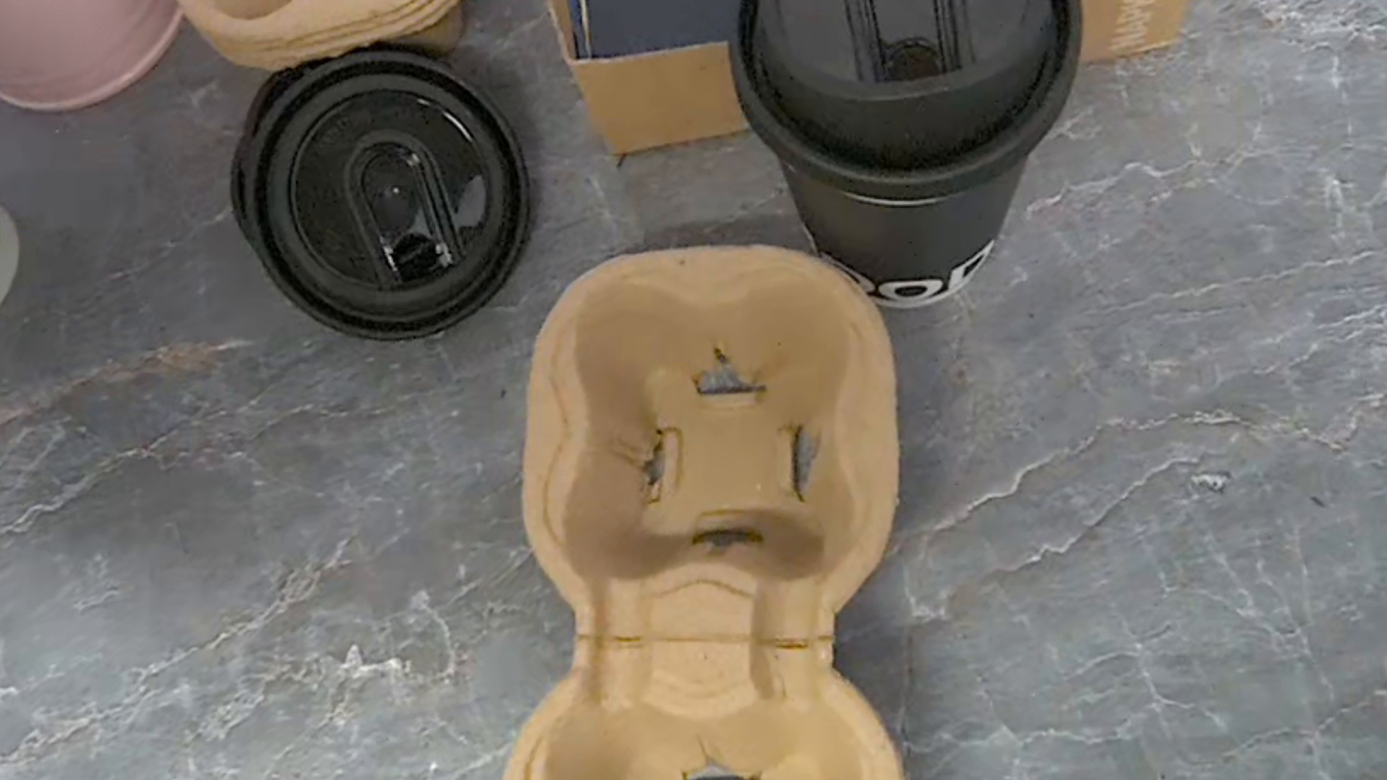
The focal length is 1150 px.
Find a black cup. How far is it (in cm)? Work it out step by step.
Pixel: (902, 55)
Edges: (744, 0), (1031, 149)
Size in the image = √((1031 - 744)² + (149 - 0)²) = 323 px
Physical size ≈ 7.9 cm
Distance = focal length · physical size / size in the image = 1150 · 7.9 / 323 = 28.1 cm
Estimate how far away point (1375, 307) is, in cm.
36.8
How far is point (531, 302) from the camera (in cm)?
39.9
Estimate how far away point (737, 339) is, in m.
0.35
